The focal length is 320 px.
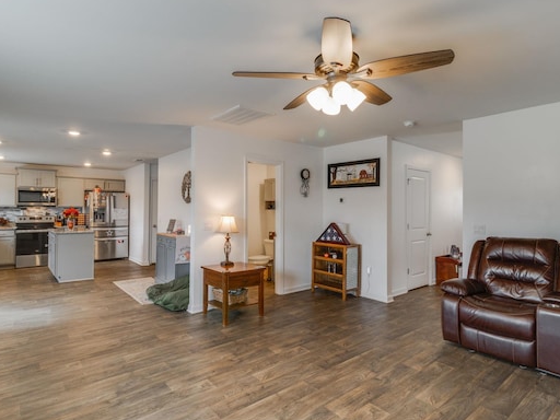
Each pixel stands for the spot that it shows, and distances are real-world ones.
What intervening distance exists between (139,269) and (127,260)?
1.44 m

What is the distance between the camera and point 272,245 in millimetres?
6188

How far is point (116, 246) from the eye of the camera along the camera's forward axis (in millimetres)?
8255

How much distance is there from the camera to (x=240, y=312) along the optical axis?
430 centimetres

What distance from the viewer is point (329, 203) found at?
578 centimetres

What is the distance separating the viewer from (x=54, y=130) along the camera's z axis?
4668 mm

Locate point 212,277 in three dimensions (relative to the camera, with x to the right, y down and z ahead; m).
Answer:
(-0.84, 0.85, 4.01)

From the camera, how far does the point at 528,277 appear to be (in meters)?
3.25

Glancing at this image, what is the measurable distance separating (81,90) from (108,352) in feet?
8.24

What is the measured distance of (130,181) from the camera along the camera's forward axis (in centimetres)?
865

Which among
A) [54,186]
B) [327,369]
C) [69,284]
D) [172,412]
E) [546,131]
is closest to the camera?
[172,412]

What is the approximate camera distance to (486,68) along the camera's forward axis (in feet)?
8.70

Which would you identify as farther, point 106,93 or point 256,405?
point 106,93

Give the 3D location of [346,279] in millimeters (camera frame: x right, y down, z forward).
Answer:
(1019, 1079, 4980)

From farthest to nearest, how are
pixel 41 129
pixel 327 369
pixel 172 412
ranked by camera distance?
pixel 41 129 > pixel 327 369 > pixel 172 412

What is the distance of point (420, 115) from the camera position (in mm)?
3861

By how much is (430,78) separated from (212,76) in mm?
1849

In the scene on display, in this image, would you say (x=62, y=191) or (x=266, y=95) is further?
(x=62, y=191)

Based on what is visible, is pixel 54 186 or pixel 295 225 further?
pixel 54 186

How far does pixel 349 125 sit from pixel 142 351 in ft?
11.7

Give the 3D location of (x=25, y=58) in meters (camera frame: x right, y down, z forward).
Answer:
(-1.92, -1.14, 2.45)

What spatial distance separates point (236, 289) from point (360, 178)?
8.79 feet

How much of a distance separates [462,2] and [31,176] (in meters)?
9.02
